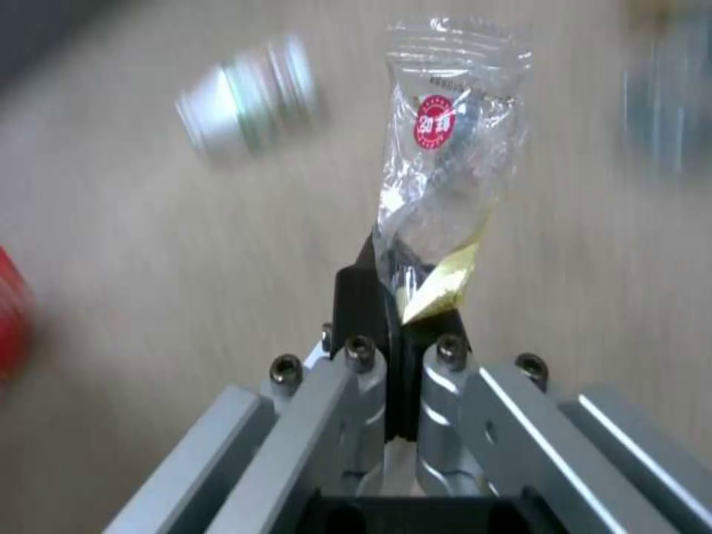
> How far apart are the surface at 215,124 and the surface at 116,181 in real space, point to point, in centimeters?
about 10.6 cm
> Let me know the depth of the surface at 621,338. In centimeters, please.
about 16.7 cm
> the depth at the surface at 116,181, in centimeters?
about 35.0 cm
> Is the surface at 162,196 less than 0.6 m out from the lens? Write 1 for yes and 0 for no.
1
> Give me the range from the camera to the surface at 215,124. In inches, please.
about 13.7 in
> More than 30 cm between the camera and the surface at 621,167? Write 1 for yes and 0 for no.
0
